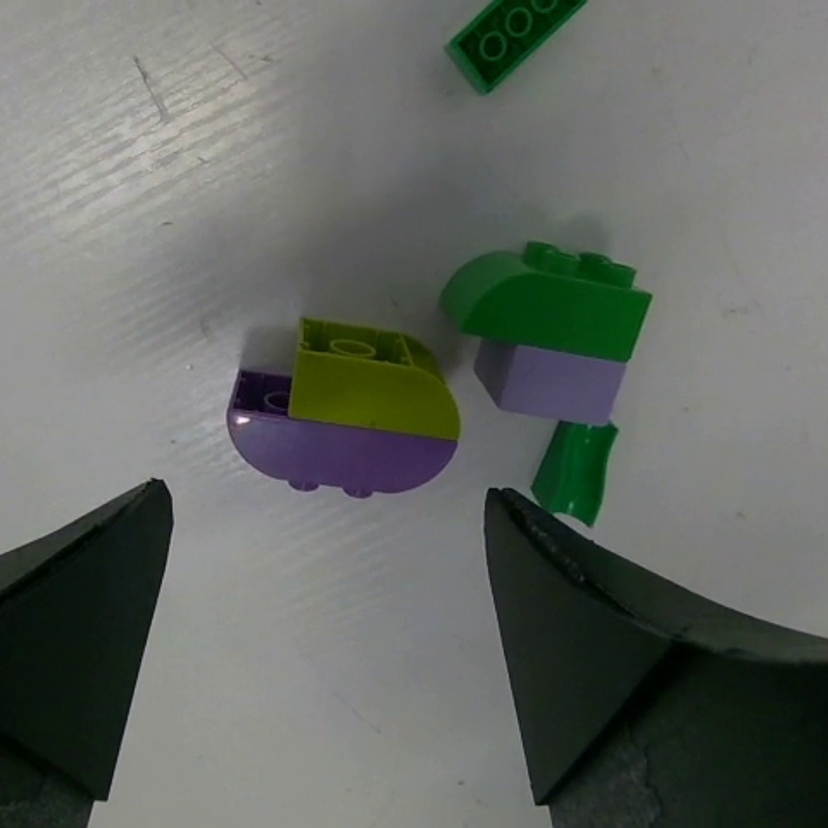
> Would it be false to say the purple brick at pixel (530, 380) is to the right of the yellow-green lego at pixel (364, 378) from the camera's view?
no
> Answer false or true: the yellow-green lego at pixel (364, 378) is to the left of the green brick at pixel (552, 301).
true
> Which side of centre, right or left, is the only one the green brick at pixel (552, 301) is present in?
right
